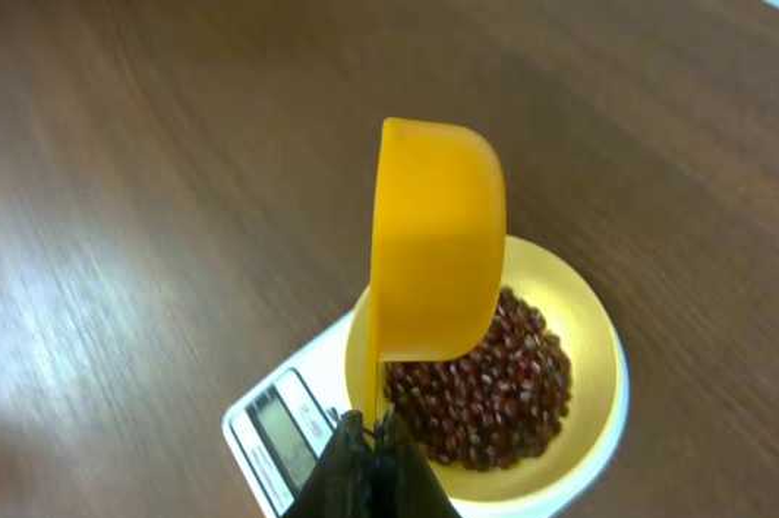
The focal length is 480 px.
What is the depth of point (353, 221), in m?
0.35
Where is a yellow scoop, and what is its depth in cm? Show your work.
Position in the image: (437, 250)
Edge pixels: (370, 272), (499, 279)
Size in pixels = √((499 − 370)² + (279 − 272)²) = 129 px
Actual size ≈ 2.9 cm
Distance from the camera = focal length × actual size / size in pixels = 480 × 2.9 / 129 = 10.8 cm
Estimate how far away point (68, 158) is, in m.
0.44
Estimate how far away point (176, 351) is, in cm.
33.9
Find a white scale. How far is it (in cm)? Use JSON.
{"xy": [277, 426], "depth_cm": 28.4}
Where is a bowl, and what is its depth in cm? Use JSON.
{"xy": [538, 275], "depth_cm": 23.5}
